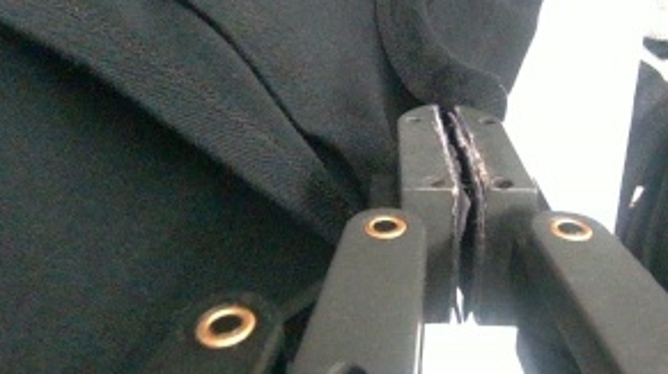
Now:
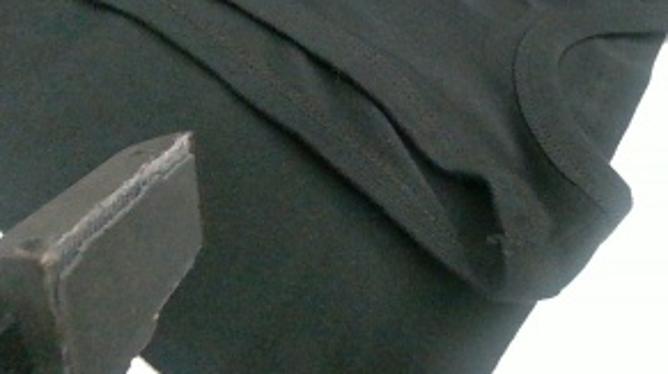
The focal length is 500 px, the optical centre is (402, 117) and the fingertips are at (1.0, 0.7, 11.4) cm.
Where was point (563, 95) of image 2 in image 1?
[443, 43]
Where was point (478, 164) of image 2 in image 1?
[341, 120]
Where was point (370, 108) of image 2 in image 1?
[204, 30]
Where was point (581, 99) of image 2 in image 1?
[467, 56]
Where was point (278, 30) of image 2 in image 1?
out of view
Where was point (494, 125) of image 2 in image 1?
[359, 69]
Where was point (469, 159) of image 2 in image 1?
[330, 114]
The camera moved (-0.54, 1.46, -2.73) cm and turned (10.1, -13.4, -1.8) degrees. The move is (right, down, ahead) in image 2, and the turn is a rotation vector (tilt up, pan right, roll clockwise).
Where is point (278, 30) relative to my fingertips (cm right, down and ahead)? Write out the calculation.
In image 1: out of view, so can't triangulate
Depth by eye ≈ 18.3 cm
Right of the camera = (x - centre x) × depth / focal length = (278 - 402) × 18.3 / 500 = -4.5 cm
Down from the camera = (y - centre y) × depth / focal length = (30 - 117) × 18.3 / 500 = -3.2 cm
From the fingertips = (right, down, depth) - fingertips = (-4.5, -3.2, 18.3) - (1.0, 0.7, 11.4) = (-5.5, -3.9, 6.9) cm
Between the fingers? no
